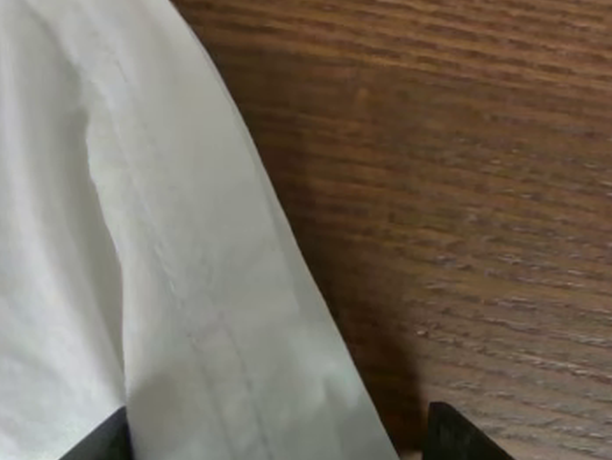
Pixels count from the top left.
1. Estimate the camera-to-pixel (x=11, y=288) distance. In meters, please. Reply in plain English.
Depth: 0.099 m.
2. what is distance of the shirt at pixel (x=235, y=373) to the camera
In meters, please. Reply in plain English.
The camera is 0.097 m from the shirt at pixel (x=235, y=373).
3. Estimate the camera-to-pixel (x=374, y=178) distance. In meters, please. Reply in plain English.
That's 0.100 m.
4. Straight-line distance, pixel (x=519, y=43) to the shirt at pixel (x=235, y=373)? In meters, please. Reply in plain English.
The distance is about 0.075 m.
